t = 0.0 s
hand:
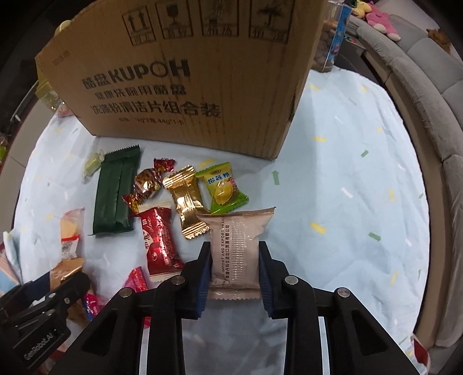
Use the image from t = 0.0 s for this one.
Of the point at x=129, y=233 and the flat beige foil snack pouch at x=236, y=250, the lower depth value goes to the flat beige foil snack pouch at x=236, y=250.
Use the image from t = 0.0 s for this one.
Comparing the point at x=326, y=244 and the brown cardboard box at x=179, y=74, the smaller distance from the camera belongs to the brown cardboard box at x=179, y=74.
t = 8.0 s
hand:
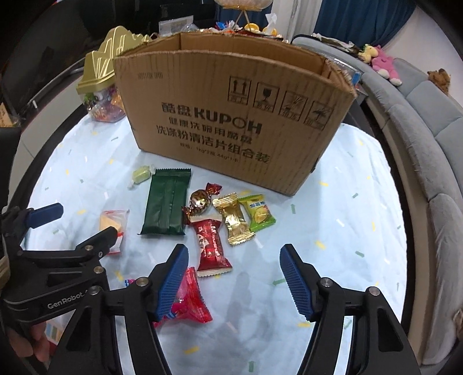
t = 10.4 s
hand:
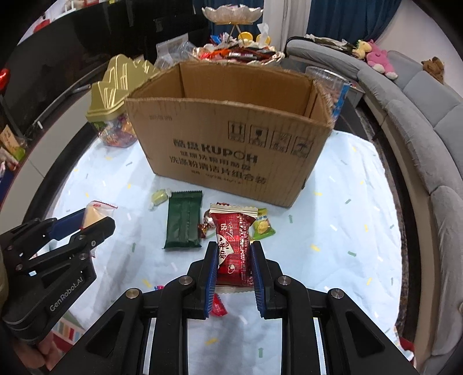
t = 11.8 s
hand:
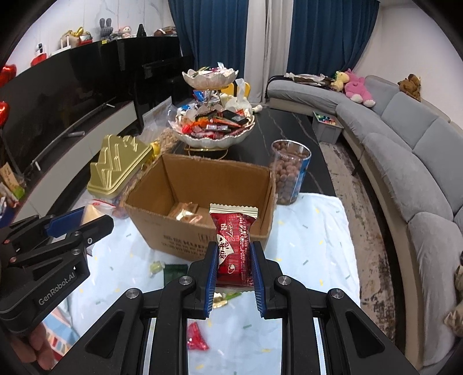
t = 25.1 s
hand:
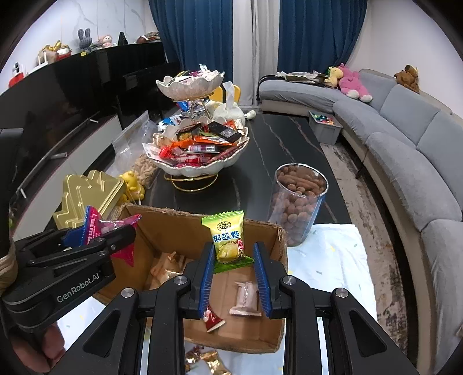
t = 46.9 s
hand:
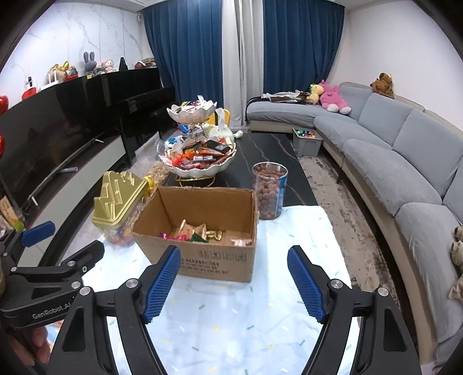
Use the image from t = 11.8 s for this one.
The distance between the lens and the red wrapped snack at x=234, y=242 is 10.9 cm.
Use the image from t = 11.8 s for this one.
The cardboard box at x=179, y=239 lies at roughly 26.9 cm from the camera.
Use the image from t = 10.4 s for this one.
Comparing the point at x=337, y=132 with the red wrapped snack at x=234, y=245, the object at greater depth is the point at x=337, y=132.
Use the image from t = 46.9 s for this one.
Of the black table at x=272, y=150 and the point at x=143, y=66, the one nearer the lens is the black table at x=272, y=150.
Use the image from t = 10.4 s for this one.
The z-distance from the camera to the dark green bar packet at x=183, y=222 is 23.4 cm.
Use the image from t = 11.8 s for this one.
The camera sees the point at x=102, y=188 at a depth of 33.6 cm.
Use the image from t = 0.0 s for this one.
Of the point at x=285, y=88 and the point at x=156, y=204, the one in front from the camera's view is the point at x=285, y=88.
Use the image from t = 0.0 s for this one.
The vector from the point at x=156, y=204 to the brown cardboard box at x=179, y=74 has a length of 9.8 cm.
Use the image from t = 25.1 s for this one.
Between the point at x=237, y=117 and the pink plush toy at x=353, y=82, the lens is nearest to the point at x=237, y=117.
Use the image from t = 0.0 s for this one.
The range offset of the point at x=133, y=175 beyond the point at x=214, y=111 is 4.0 cm.
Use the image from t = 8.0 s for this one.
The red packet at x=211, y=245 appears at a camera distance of 16.5 cm.
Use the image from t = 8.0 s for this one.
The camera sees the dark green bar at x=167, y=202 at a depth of 19.1 cm.
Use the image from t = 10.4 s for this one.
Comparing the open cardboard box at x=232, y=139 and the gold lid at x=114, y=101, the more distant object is the gold lid.
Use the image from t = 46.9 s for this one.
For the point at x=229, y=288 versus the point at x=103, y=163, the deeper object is the point at x=103, y=163.
